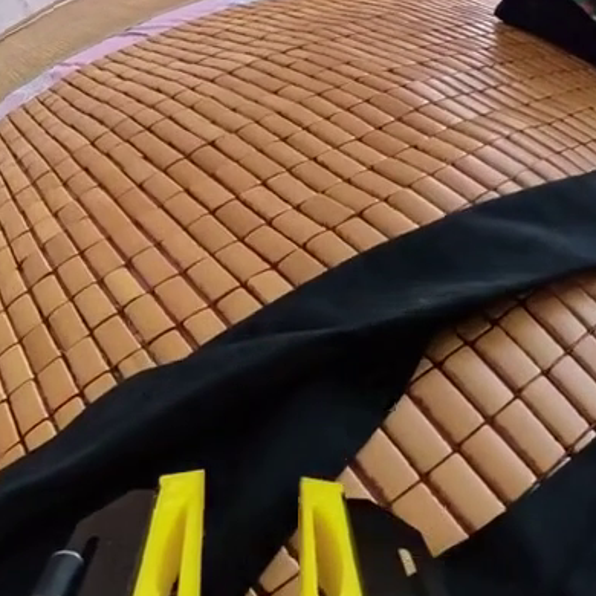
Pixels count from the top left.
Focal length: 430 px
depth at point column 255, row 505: 18.2 centimeters
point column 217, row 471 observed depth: 20.1 centimeters
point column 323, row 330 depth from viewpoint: 23.1 centimeters
